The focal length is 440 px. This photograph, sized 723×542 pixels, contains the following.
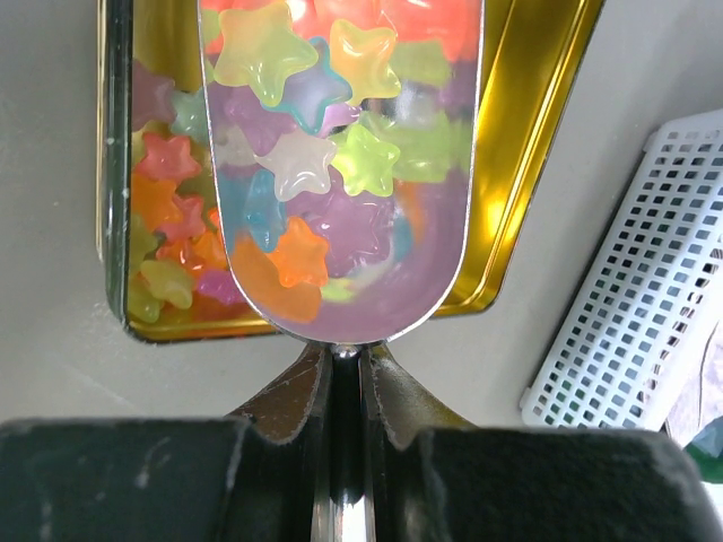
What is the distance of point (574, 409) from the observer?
333 mm

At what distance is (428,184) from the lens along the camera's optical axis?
0.114 m

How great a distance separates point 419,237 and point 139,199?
101 millimetres

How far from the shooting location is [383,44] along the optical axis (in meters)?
0.102

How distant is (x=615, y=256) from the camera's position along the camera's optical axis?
34.6 cm

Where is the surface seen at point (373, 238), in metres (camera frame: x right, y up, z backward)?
(0.003, 0.009, -0.115)

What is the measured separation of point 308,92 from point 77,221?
10.6 centimetres

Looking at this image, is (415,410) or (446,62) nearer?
(415,410)

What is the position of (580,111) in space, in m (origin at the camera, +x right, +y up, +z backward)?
(0.149, 0.112, -0.299)

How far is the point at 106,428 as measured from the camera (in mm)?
34

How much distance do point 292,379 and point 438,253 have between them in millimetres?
50

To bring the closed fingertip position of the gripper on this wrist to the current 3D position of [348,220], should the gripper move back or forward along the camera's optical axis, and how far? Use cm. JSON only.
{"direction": "back", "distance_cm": 3.5}

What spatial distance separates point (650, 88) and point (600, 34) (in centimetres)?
8.7

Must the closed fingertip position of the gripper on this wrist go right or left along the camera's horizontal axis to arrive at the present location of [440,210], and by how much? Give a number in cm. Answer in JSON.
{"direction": "right", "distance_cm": 2.4}

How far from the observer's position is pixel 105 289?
0.556ft

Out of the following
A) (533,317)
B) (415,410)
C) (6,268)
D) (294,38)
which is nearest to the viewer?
(415,410)

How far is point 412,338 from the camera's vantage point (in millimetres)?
280

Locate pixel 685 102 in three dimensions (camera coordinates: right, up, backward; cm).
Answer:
(27.8, 14.8, -37.5)

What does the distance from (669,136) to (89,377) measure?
41.5 centimetres

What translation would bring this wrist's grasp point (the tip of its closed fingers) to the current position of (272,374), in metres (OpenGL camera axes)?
(-0.042, -0.031, -0.079)

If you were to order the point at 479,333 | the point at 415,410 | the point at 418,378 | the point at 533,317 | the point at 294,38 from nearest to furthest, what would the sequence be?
the point at 415,410
the point at 294,38
the point at 418,378
the point at 479,333
the point at 533,317

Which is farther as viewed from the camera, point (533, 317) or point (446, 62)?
point (533, 317)

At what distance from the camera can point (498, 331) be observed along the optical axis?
1.088 feet

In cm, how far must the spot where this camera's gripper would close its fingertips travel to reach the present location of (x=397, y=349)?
13.1

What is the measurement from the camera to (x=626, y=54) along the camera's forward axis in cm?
30.7

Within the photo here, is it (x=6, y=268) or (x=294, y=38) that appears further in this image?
(x=6, y=268)

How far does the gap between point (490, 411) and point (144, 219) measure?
0.308 m
